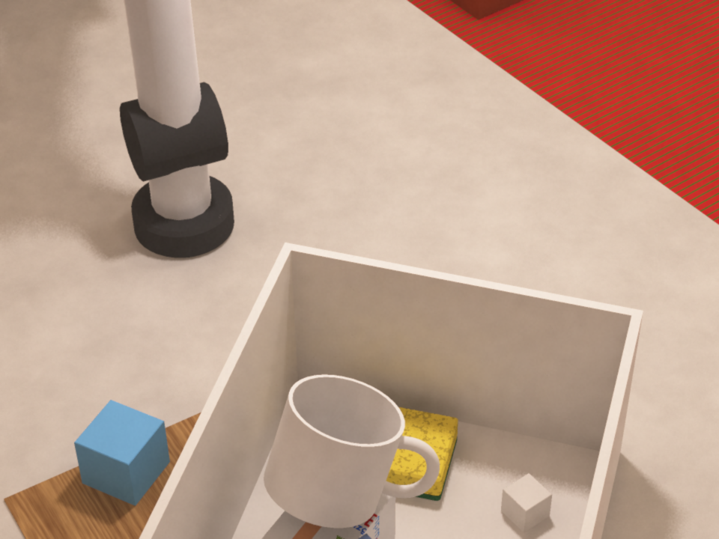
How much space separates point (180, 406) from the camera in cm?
139.3

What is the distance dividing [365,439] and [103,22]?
0.824m

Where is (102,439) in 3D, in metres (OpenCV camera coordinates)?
(-0.214, 0.142, 1.290)

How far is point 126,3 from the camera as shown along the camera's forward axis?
1381 millimetres

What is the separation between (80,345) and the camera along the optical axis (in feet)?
4.757

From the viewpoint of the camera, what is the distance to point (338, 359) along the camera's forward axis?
53.58 inches

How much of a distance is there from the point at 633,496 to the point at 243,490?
12.96 inches

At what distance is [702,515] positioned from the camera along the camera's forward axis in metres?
1.297

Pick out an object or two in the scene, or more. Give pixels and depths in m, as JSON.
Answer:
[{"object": "block", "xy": [122, 452], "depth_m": 1.279}]

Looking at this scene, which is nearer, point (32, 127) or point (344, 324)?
point (344, 324)

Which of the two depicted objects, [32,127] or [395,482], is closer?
[395,482]

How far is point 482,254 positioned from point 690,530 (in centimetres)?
37.6

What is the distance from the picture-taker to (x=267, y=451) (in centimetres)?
133.7

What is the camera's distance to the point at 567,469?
52.27 inches

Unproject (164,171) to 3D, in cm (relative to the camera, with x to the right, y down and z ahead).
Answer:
(-18.5, -9.3, 147.1)

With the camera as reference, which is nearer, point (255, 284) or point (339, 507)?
point (339, 507)

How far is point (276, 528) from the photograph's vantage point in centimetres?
119.3

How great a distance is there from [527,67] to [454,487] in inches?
69.54
